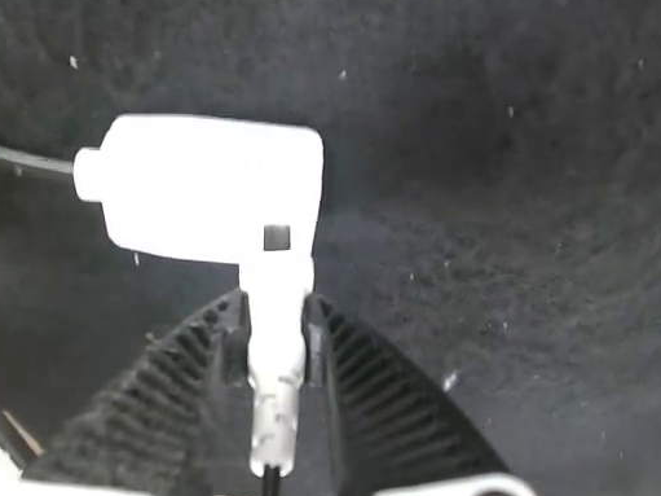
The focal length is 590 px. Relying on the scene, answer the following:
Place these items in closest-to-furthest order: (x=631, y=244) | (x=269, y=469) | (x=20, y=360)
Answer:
(x=269, y=469) < (x=631, y=244) < (x=20, y=360)

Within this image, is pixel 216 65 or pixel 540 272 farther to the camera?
pixel 540 272

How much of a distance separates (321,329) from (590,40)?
0.270 feet

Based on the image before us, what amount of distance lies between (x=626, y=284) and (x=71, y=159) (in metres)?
0.155

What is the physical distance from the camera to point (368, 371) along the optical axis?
4.21 inches

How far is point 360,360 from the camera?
0.360ft

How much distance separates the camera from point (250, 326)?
126mm

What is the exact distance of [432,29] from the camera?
12.2 cm

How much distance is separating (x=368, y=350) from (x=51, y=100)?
0.089 metres

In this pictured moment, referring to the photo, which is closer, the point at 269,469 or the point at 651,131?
the point at 269,469

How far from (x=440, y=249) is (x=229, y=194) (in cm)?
6.4

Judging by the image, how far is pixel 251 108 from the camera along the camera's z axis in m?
0.132

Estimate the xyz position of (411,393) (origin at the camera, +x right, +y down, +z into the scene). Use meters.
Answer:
(0.014, 0.024, 0.101)

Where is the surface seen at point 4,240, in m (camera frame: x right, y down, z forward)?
(-0.088, -0.002, 0.156)

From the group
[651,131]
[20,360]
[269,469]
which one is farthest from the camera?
[20,360]

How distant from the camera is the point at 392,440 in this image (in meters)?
0.090

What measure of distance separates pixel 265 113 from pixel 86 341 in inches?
3.98

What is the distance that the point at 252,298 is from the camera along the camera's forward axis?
0.128m

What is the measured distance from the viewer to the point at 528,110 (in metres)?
0.135

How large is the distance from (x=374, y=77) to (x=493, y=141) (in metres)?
0.034

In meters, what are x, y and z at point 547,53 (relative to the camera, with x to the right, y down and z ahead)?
(0.046, -0.041, 0.126)

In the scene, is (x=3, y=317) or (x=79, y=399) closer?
(x=3, y=317)

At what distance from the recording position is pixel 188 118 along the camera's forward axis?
13.2cm
